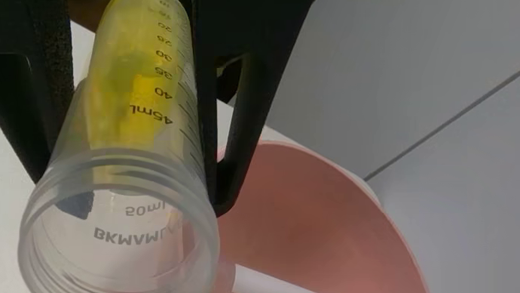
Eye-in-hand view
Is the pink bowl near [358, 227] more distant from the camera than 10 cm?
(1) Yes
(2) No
1
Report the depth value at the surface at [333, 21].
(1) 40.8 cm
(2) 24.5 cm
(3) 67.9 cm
3
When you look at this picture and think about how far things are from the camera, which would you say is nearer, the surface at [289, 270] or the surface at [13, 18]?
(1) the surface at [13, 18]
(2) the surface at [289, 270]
1
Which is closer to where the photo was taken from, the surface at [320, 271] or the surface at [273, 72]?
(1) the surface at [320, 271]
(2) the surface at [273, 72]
2
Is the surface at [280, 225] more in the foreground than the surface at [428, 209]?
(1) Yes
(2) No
1
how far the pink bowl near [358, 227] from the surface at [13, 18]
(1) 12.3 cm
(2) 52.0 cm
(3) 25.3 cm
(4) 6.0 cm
3
